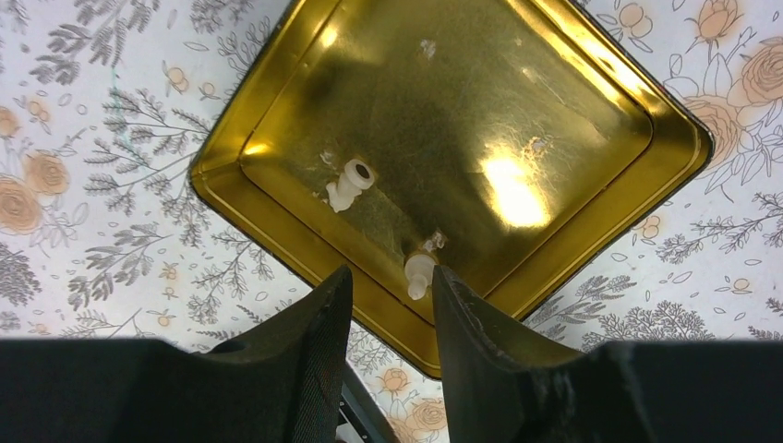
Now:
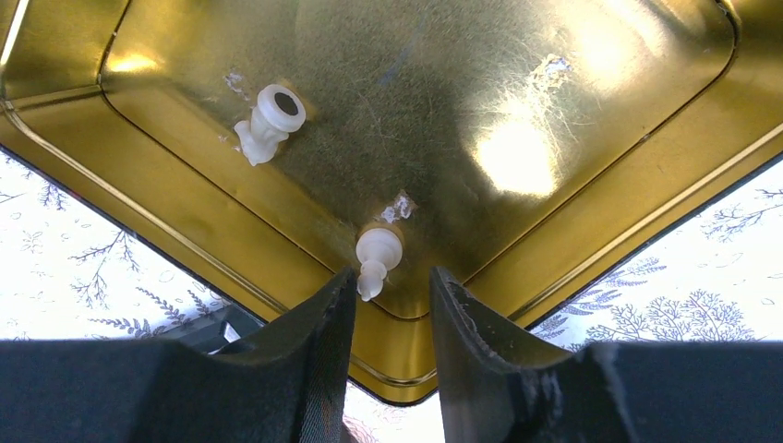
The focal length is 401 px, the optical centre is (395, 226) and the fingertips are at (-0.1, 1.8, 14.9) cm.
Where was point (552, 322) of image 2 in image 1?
[554, 329]
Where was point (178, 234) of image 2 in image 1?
[292, 255]
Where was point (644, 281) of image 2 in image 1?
[622, 294]
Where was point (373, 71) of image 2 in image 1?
[419, 149]
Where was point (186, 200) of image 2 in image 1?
[293, 235]
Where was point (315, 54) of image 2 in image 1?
[381, 140]
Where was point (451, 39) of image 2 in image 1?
[468, 129]
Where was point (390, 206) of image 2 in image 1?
[429, 239]
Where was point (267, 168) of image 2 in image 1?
[344, 214]
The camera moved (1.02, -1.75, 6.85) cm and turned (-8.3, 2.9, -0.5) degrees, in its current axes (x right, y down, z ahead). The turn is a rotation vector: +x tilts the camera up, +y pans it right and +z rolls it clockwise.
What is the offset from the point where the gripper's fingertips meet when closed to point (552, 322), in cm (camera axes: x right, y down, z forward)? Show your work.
Match in image 1: (554, 329)
Lens distortion: small
With the camera's turn undone = (554, 329) rotated by (8.3, -2.9, 0.5) degrees = (527, 269)
Disparity in y = 269 − 322 = -53 px
Pixels from centre = 269 − 226 = 43 px
Depth = (focal length × move down − pixels from centre × move ahead) ÷ disparity = (401 × (-1.75) − 43 × 6.85) ÷ (-53) = (-701.75 − 294.55) ÷ (-53) = -996.3 ÷ (-53) = 18.8 cm
Right of the camera = (x − centre x) × depth ÷ focal length = (552 − 395) × 18.8 ÷ 401 = 7.4 cm
Down from the camera = (y − centre y) × depth ÷ focal length = (322 − 226) × 18.8 ÷ 401 = 4.5 cm
From the fingertips = (right, down, depth) − fingertips = (7.4, 4.5, 18.8) − (-0.1, 1.8, 14.9) = (7.5, 2.7, 3.9) cm
Would closing now pinch that exact spot? no
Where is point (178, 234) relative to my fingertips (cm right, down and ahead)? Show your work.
Match in image 1: (292, 255)
Lens distortion: small
With the camera's turn undone = (292, 255) rotated by (8.3, -2.9, 0.5) degrees = (270, 196)
Disparity in x = 270 − 178 = 92 px
Pixels from centre = 270 − 395 = -125 px
Depth = (focal length × move right − pixels from centre × move ahead) ÷ disparity = (401 × 1.02 − (-125) × 6.85) ÷ 92 = (409.02 − (-856.25)) ÷ 92 = 1265.27 ÷ 92 = 13.8 cm
Right of the camera = (x − centre x) × depth ÷ focal length = (178 − 395) × 13.8 ÷ 401 = -7.5 cm
Down from the camera = (y − centre y) × depth ÷ focal length = (234 − 226) × 13.8 ÷ 401 = 0.3 cm
From the fingertips = (right, down, depth) − fingertips = (-7.5, 0.3, 13.8) − (-0.1, 1.8, 14.9) = (-7.4, -1.5, -1.1) cm
Would closing now pinch that exact spot? no
